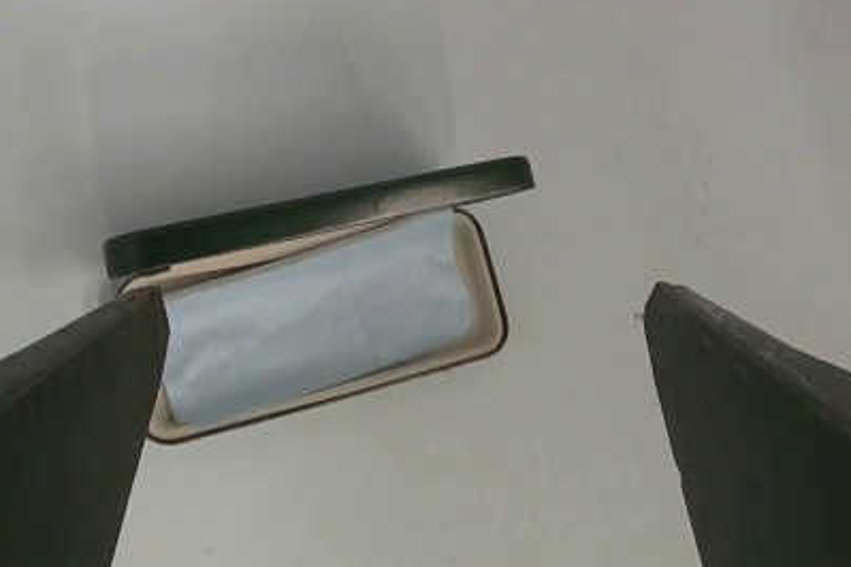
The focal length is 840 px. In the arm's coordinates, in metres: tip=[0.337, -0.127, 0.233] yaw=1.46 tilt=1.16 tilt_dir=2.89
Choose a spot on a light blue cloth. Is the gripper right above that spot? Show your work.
Light blue cloth: pixel (269, 335)
Where the gripper would land: (253, 356)
Error right in the picture ≈ 0.006 m
Error up in the picture ≈ 0.009 m
Picture right, in the arm's axes = (cos(yaw), sin(yaw)) = (cos(1.46), sin(1.46)) = (0.111, 0.994)
Picture up, in the arm's axes = (-sin(yaw), cos(yaw)) = (-0.994, 0.111)
Move = error right × picture right + error up × picture up = 0.006 × (0.111, 0.994) + 0.009 × (-0.994, 0.111) = (-0.008, 0.007) m
Target = tip + move = (0.337, -0.127) + (-0.008, 0.007) = (0.329, -0.120) m
Distance to move = √((-0.008)² + 0.007²) = 0.011 m
Lined up (within 0.02 m)? 0.011 < 0.02, so yes
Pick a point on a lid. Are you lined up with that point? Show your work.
Lid: pixel (370, 203)
Where the gripper would land: (253, 356)
Error right in the picture ≈ 0.029 m
Error up in the picture ≈ 0.048 m
Picture right, in the arm's axes = (cos(yaw), sin(yaw)) = (cos(1.46), sin(1.46)) = (0.111, 0.994)
Picture up, in the arm's axes = (-sin(yaw), cos(yaw)) = (-0.994, 0.111)
Move = error right × picture right + error up × picture up = 0.029 × (0.111, 0.994) + 0.048 × (-0.994, 0.111) = (-0.044, 0.034) m
Target = tip + move = (0.337, -0.127) + (-0.044, 0.034) = (0.293, -0.093) m
Distance to move = √((-0.044)² + 0.034²) = 0.056 m
Lined up (within 0.02 m)? 0.056 ≥ 0.02, so no
